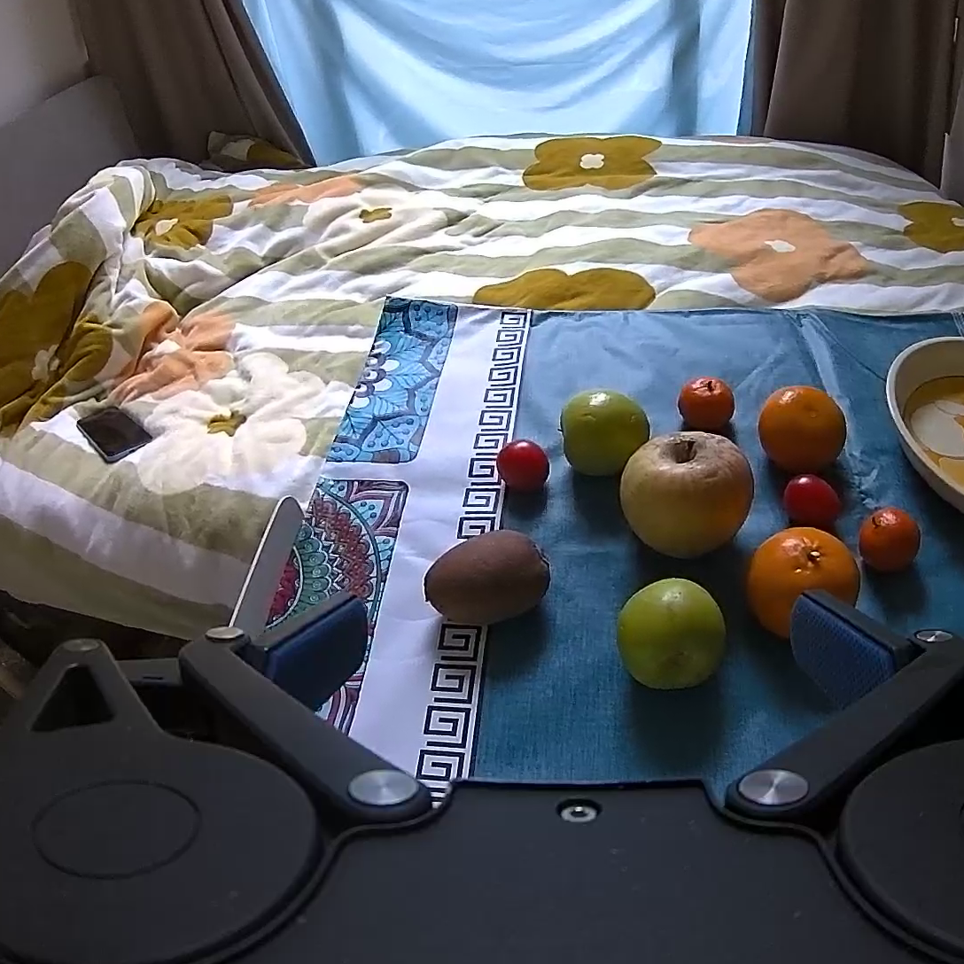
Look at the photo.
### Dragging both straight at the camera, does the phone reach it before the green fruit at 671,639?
No

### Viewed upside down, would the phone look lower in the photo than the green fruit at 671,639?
Yes

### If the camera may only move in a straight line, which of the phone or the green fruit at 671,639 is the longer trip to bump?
The phone

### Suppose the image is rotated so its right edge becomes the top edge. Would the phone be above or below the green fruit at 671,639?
Below

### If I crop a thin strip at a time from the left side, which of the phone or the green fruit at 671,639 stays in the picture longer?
The green fruit

